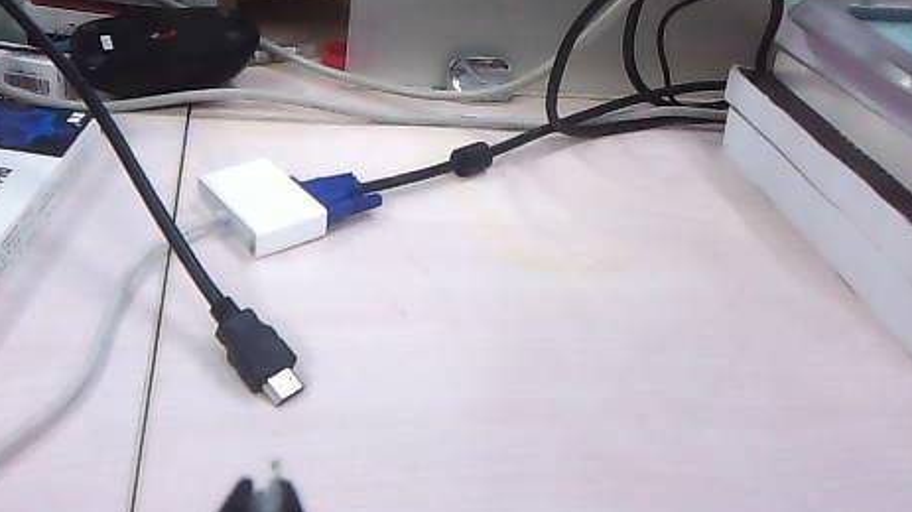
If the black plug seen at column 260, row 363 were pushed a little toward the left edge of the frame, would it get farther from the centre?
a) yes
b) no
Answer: a
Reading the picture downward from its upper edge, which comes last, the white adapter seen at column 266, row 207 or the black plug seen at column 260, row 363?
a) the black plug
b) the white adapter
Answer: a
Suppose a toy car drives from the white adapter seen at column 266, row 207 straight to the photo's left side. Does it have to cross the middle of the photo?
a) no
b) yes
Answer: a
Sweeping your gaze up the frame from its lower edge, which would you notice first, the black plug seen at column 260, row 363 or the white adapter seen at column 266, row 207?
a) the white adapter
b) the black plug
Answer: b
